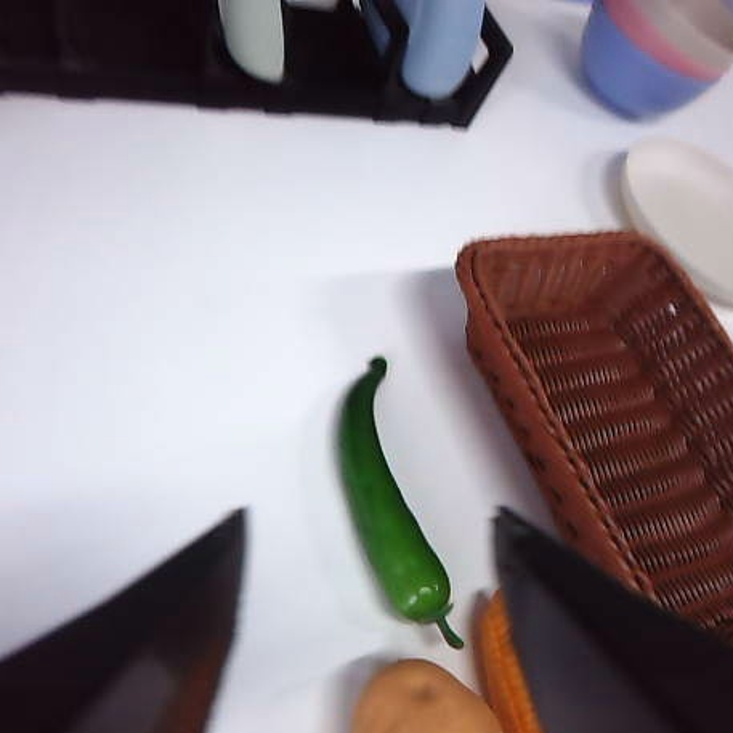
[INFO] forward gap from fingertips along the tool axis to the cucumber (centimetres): 21.1
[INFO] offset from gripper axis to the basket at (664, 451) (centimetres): 19.2 right and 13.5 down
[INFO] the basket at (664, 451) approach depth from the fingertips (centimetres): 31.7
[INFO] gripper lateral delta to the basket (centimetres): 19.2 right
